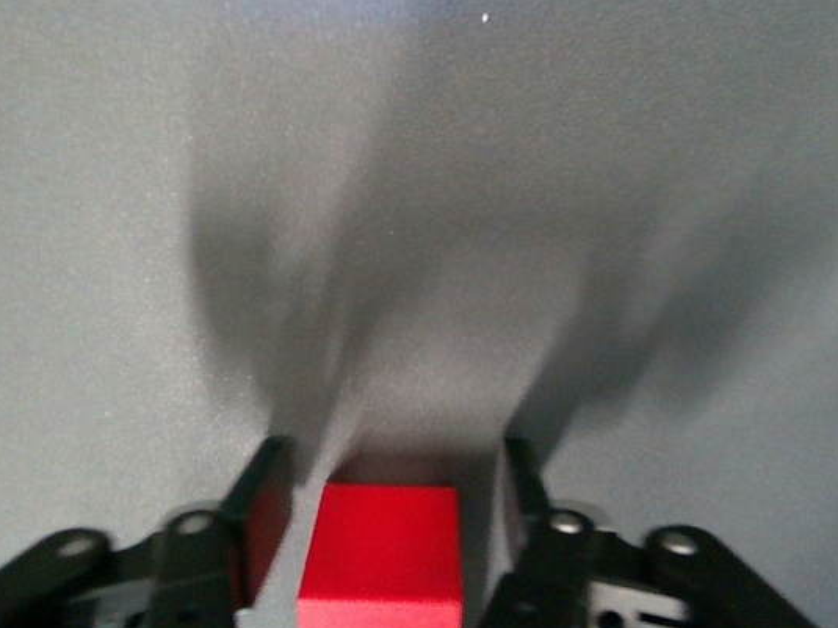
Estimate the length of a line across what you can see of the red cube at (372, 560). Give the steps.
True size ≈ 3.2 cm
Edges: (307, 560), (461, 560)
Size in pixels = 461 - 307 = 154 px
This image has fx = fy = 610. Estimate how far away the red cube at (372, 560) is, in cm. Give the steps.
Distance from the camera = focal length · true size / size in pixels = 610 · 3.2 / 154 = 12.7 cm
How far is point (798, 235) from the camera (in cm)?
13.0
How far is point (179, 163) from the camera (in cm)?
12.4
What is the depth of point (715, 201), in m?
0.13
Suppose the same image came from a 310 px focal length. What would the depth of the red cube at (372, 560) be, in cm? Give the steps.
Distance from the camera = focal length · true size / size in pixels = 310 · 3.2 / 154 = 6.4 cm
